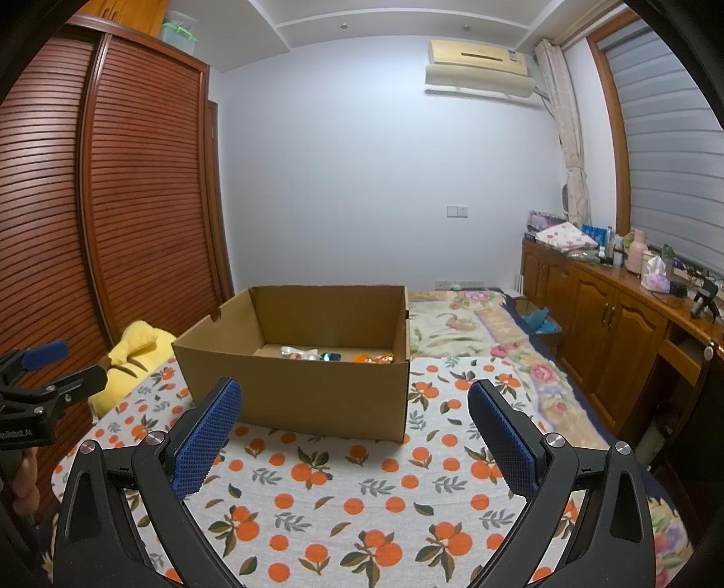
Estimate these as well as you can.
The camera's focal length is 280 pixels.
[INFO] pixel (584, 255)-pixel (540, 186) closer to camera: pixel (584, 255)
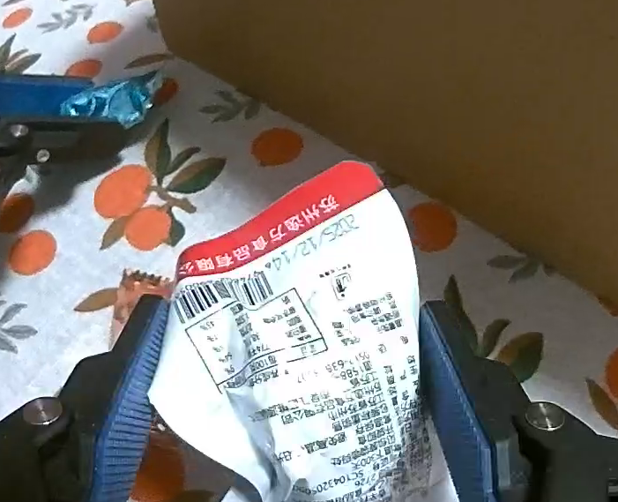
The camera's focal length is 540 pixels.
[INFO] pixel (361, 286)-pixel (35, 240) closer to camera: pixel (361, 286)
